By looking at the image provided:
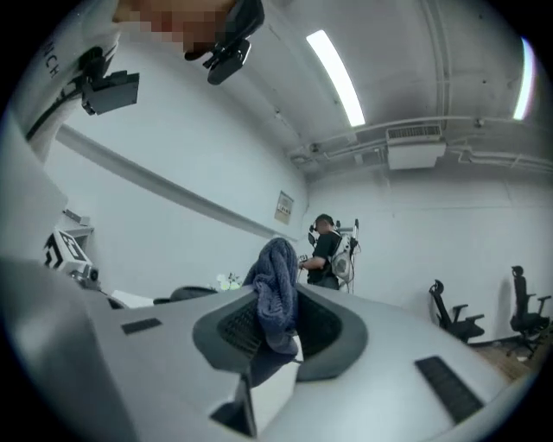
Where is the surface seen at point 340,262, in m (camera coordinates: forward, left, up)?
(1.056, -0.546, -0.389)

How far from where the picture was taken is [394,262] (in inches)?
63.60

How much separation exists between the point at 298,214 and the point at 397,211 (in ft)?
6.467

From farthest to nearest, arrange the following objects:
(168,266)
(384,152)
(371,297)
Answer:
(384,152) → (371,297) → (168,266)

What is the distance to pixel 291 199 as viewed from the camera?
2.745 m

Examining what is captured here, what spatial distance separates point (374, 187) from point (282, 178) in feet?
6.123

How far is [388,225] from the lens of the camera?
1.867 m

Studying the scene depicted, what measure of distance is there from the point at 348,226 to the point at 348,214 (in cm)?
25.5

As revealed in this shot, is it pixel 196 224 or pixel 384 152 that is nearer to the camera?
pixel 196 224

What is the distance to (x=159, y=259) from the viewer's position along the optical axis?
3.637 ft

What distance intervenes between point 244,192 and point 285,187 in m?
1.002

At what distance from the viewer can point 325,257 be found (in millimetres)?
1115

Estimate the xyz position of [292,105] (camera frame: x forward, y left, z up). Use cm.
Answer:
(174.8, -22.4, 186.2)

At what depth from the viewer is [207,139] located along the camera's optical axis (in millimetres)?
1425

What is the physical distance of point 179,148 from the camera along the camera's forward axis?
3.854 ft

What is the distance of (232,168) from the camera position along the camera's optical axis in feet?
5.649

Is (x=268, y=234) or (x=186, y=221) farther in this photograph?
(x=268, y=234)
